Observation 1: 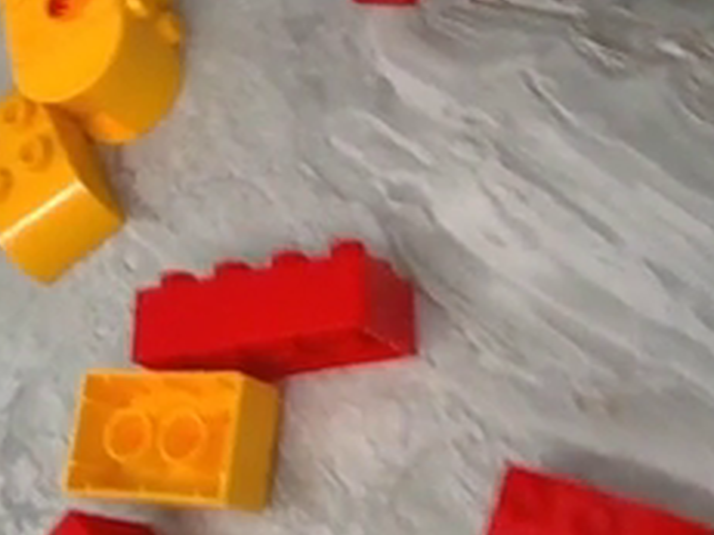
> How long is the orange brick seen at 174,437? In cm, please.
5.2 cm
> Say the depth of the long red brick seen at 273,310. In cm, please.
28.4 cm
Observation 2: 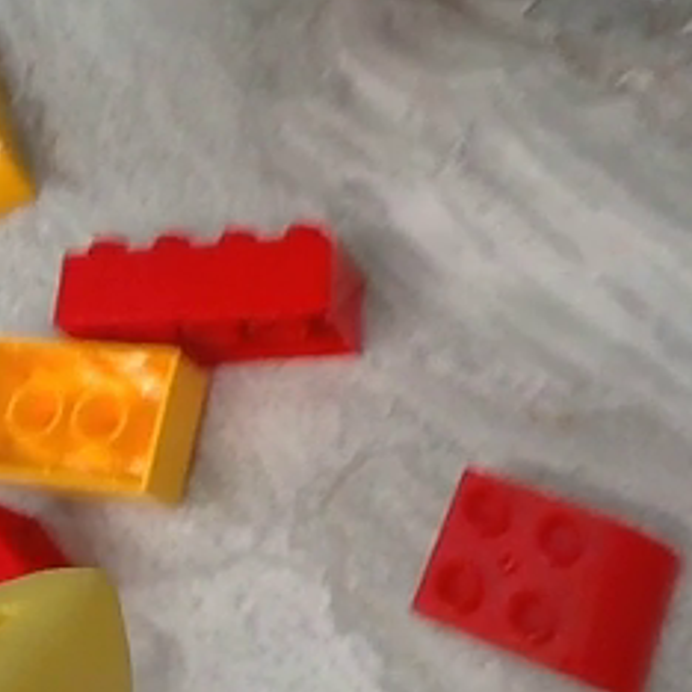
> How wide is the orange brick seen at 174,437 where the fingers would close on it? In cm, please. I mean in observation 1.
3.2 cm
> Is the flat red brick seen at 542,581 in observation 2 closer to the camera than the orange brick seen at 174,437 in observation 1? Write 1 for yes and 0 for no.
1
